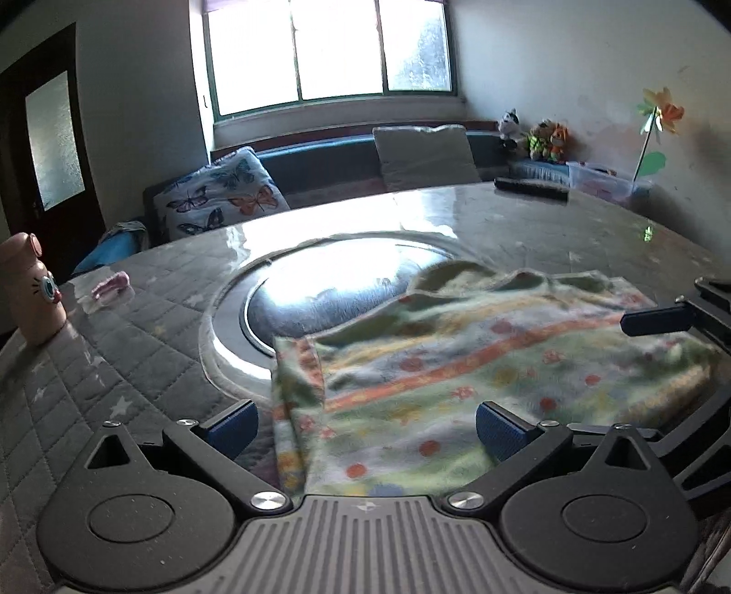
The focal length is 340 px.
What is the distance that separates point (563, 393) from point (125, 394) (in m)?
0.31

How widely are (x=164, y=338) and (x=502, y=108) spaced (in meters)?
2.67

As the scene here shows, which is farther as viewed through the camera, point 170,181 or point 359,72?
point 359,72

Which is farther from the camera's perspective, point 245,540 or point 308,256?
point 308,256

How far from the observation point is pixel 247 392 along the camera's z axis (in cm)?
22.0

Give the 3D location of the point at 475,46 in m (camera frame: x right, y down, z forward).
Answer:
(0.864, -2.234, 1.974)

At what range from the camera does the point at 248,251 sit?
1.468ft

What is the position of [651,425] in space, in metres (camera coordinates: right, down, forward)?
(0.161, 0.059, 0.136)

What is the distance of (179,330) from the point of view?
293 millimetres

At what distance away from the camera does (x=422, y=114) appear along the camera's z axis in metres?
2.41

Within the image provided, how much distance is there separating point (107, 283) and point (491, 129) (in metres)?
2.67

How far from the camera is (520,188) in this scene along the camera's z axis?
2.037ft

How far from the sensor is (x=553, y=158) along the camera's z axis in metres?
1.69

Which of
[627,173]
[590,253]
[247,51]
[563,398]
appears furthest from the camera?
[247,51]

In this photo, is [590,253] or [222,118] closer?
[590,253]

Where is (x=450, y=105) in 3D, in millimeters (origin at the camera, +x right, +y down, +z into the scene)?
(700, -1863, 2434)

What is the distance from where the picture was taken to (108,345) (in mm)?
283

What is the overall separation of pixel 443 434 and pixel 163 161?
6.915 ft

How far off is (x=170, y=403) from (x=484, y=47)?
2954 millimetres

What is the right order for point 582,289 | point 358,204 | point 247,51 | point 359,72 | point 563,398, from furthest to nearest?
point 359,72
point 247,51
point 358,204
point 582,289
point 563,398

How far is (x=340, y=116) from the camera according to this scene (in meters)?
2.26

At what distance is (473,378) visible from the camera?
18.5 cm

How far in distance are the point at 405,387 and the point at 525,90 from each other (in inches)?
97.83
